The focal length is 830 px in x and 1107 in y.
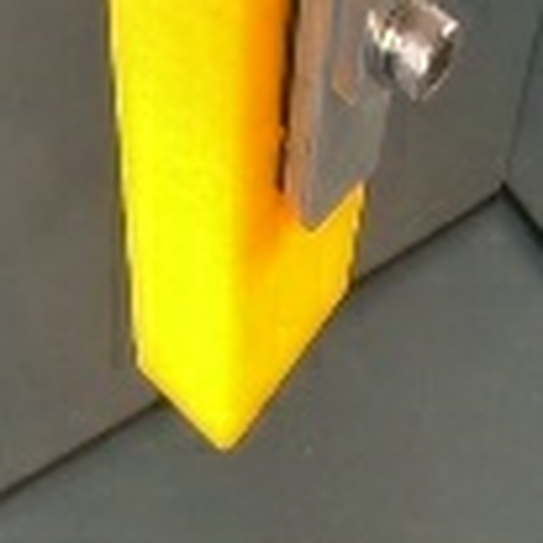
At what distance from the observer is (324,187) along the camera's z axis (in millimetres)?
142

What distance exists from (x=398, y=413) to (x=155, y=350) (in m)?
0.203

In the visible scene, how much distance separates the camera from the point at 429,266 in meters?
0.403

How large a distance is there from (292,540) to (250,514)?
0.062 feet

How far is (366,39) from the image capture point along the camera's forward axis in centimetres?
12.0

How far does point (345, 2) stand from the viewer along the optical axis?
4.56 inches

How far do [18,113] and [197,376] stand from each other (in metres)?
0.176

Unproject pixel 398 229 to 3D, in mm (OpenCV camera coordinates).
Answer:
(59, -15, 393)

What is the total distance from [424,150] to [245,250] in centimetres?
26.0

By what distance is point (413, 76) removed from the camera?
0.394 feet

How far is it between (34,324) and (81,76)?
77mm

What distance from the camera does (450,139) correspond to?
40.2cm

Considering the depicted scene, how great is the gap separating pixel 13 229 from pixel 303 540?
0.487 feet

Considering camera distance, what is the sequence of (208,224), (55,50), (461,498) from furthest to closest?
(461,498) > (55,50) > (208,224)

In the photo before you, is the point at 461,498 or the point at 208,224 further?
the point at 461,498

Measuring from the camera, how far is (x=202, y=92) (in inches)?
5.20

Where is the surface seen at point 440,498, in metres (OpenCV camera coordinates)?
(0.070, 0.071, 0.346)

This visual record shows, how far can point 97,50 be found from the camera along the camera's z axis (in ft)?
1.075

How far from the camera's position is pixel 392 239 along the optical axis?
39.2cm

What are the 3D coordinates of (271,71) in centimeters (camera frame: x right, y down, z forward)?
(0.0, -2.4, 13.1)

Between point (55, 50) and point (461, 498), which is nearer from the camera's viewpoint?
point (55, 50)

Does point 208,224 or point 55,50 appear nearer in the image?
point 208,224

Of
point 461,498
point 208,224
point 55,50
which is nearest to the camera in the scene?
point 208,224
